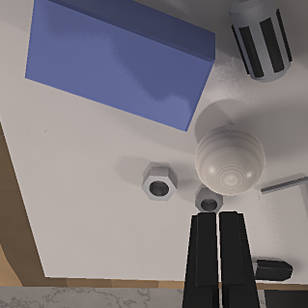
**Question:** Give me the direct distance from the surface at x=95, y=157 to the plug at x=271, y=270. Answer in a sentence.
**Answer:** The surface at x=95, y=157 and the plug at x=271, y=270 are 5.9 in apart.

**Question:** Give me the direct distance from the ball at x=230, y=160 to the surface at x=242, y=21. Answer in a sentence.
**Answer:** The ball at x=230, y=160 and the surface at x=242, y=21 are 2.6 in apart.

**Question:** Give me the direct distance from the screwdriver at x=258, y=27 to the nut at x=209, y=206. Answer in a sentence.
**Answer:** The screwdriver at x=258, y=27 and the nut at x=209, y=206 are 4.9 in apart.

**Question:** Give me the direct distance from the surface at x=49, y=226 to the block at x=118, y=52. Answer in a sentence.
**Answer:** The surface at x=49, y=226 and the block at x=118, y=52 are 6.4 in apart.

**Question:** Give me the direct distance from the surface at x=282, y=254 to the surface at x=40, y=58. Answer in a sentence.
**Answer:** The surface at x=282, y=254 and the surface at x=40, y=58 are 8.2 in apart.

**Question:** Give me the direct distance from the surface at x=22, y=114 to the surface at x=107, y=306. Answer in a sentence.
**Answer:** The surface at x=22, y=114 and the surface at x=107, y=306 are 68.8 in apart.

